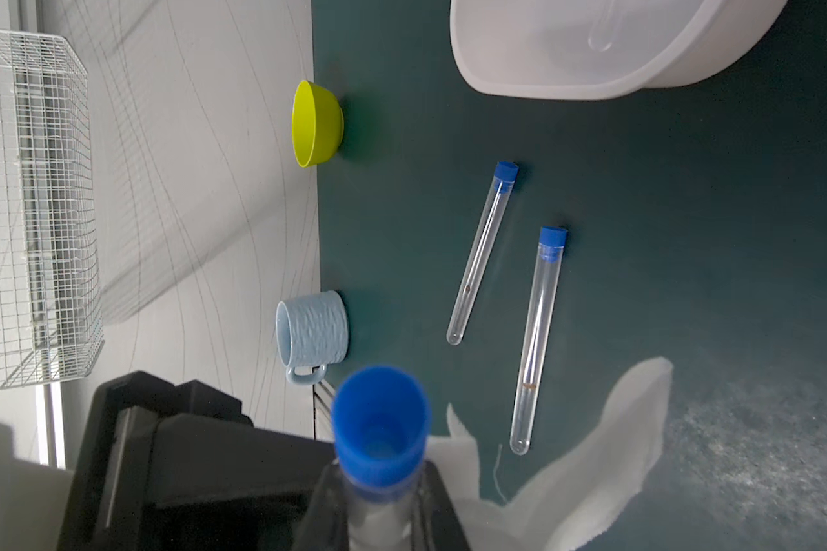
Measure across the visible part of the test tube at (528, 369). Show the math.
Real size ≈ 16.4 cm
Endpoints: (514, 452), (554, 227)
Apparent size = √((554 − 514)² + (452 − 227)²) = 229 px
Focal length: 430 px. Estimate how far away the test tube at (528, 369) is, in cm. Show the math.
Distance = focal length × real size ÷ apparent size = 430 × 16.4 ÷ 229 = 30.8 cm
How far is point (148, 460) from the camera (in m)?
0.10
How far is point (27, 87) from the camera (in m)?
0.57
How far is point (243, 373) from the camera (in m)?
0.72
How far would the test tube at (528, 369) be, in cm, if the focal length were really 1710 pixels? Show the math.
Distance = focal length × real size ÷ apparent size = 1710 × 16.4 ÷ 229 = 122.5 cm
